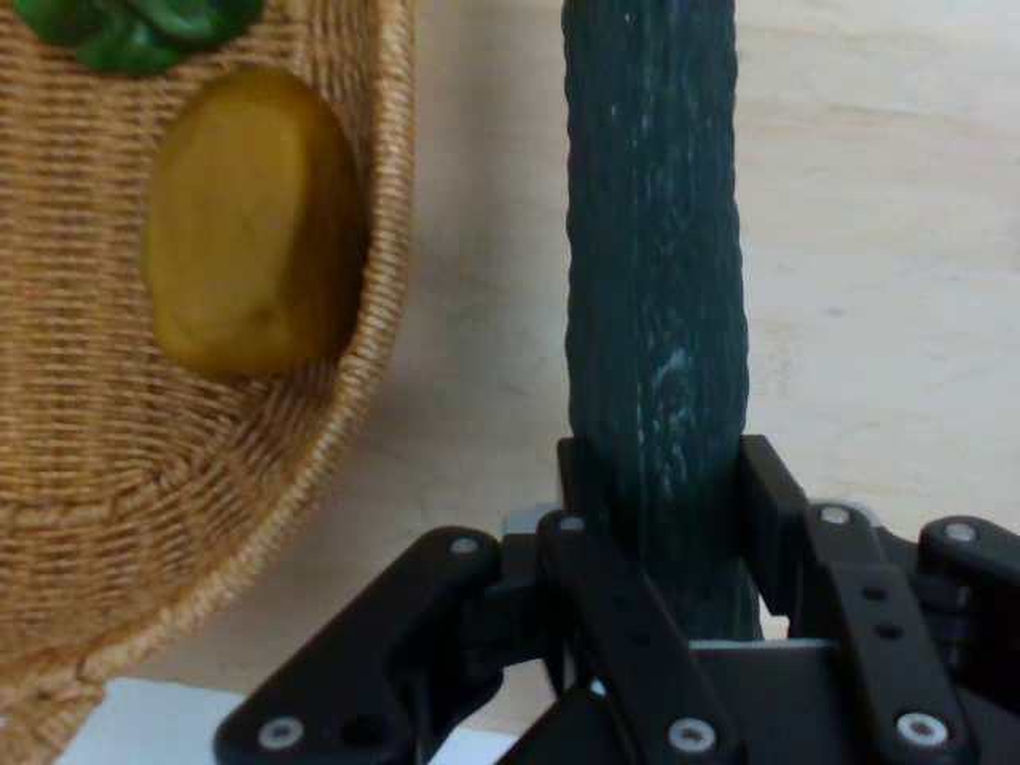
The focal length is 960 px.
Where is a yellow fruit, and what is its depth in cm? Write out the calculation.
Location: (257, 230)
Edges: (255, 69), (255, 373)
Apparent size = 373 - 69 = 304 px
Physical size ~ 8.8 cm
Distance from the camera = focal length * physical size / apparent size = 960 * 8.8 / 304 = 27.8 cm
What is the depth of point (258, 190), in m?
0.26
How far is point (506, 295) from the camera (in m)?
0.32
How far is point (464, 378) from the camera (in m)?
0.32
